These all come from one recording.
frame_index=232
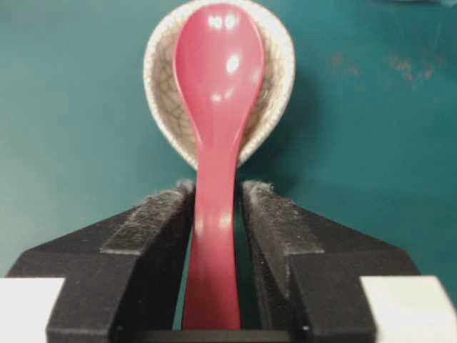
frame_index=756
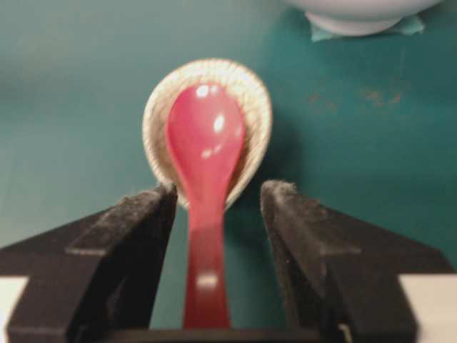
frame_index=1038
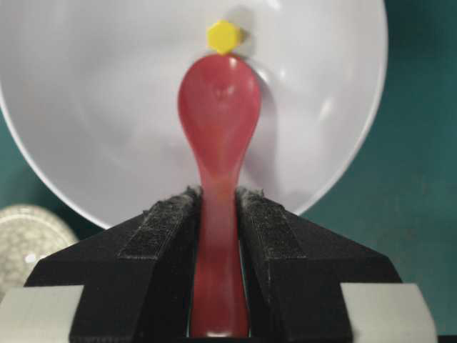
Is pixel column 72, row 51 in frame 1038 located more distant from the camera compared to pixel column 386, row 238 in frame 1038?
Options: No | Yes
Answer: No
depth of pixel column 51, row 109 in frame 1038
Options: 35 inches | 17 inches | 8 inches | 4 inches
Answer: 8 inches
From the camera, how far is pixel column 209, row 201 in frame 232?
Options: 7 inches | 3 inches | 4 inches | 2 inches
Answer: 7 inches
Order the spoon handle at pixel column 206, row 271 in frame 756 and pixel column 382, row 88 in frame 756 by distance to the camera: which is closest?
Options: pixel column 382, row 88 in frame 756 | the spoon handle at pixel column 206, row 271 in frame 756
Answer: the spoon handle at pixel column 206, row 271 in frame 756
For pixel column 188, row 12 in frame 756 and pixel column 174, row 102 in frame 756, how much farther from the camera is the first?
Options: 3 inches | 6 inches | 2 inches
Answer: 3 inches
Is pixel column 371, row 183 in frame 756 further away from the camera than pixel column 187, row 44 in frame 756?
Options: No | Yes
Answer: No
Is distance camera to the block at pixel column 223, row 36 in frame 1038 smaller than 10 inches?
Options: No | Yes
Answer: Yes
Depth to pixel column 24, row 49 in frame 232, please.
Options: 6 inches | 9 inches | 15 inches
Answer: 9 inches
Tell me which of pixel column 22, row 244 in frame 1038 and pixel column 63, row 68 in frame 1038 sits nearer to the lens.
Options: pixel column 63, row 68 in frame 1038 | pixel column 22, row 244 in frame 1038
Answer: pixel column 63, row 68 in frame 1038
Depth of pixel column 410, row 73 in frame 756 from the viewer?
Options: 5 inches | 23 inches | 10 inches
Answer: 10 inches
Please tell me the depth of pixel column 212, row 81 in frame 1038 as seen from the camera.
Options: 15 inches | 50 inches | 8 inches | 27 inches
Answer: 8 inches
